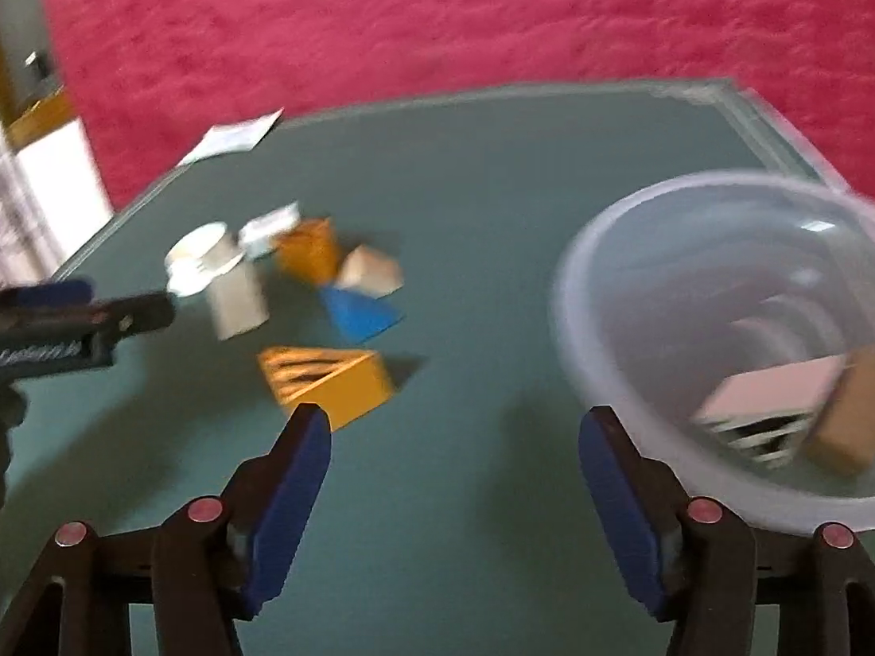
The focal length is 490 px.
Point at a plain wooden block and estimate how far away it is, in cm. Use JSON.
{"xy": [368, 271], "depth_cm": 28.4}
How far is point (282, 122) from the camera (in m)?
0.68
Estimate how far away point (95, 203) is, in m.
1.41
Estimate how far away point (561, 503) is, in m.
0.16
